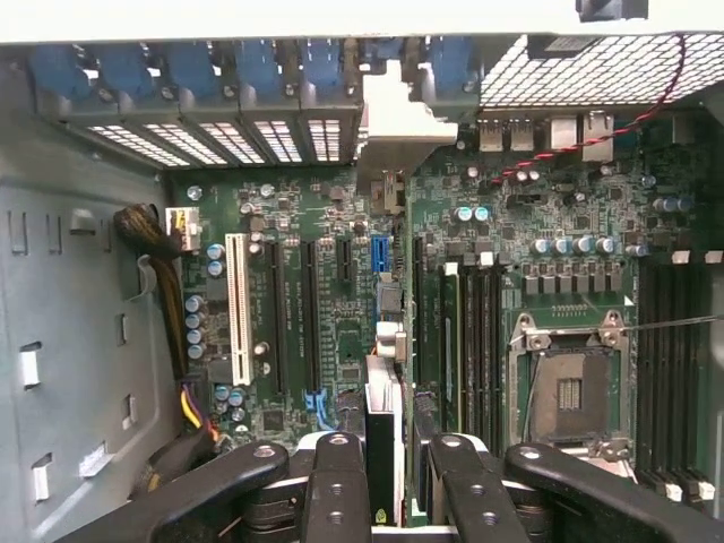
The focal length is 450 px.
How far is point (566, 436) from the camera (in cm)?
27.4
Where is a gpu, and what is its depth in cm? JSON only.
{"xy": [386, 431], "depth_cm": 12.9}
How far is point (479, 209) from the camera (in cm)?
25.7
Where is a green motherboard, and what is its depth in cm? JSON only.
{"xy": [328, 226], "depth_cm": 26.2}
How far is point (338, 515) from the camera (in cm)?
7.5
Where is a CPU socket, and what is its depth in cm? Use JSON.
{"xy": [566, 390], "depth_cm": 27.4}
